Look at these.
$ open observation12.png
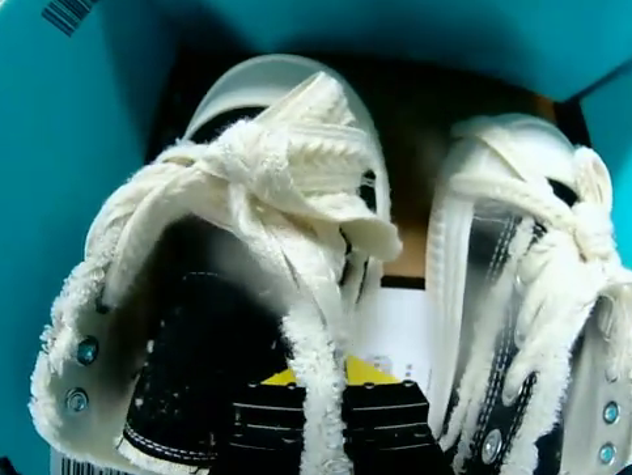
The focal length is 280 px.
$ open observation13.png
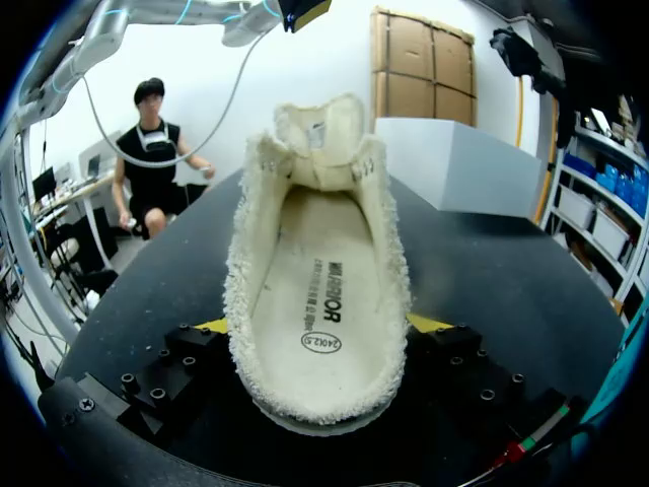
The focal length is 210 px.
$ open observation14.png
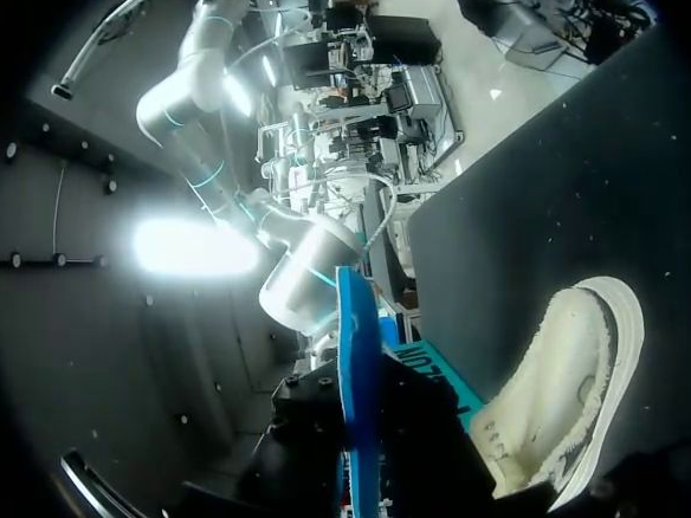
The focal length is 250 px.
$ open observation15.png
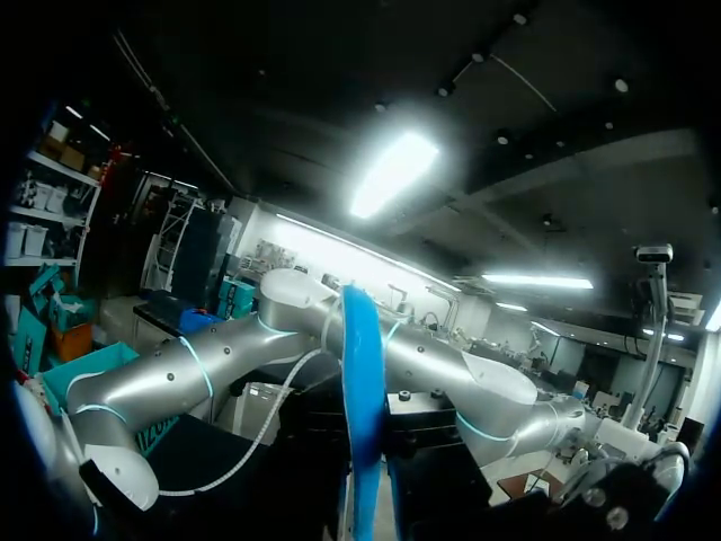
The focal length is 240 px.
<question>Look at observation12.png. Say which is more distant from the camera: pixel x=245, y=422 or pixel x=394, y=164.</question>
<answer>Pixel x=394, y=164</answer>
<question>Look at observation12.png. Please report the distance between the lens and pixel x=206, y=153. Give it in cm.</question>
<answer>6.3 cm</answer>
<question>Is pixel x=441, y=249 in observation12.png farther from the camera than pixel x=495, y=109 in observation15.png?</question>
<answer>No</answer>
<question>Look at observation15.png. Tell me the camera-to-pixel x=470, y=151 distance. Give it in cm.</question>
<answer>188.4 cm</answer>
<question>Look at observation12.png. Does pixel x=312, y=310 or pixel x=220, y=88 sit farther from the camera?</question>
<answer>Pixel x=220, y=88</answer>
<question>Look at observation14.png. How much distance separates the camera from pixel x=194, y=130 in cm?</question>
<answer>38.0 cm</answer>
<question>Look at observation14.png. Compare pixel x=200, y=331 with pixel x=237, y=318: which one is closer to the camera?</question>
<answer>Pixel x=200, y=331</answer>
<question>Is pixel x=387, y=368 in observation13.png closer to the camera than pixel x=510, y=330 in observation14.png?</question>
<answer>Yes</answer>
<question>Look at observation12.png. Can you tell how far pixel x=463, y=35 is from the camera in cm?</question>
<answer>10.8 cm</answer>
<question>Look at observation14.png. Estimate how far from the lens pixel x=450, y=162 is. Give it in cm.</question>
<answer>173.1 cm</answer>
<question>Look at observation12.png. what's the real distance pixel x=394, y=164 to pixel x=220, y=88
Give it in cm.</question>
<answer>9.6 cm</answer>
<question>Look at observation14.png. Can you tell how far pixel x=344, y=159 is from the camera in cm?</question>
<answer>354.8 cm</answer>
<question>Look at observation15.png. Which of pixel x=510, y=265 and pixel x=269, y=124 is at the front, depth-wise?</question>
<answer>Pixel x=269, y=124</answer>
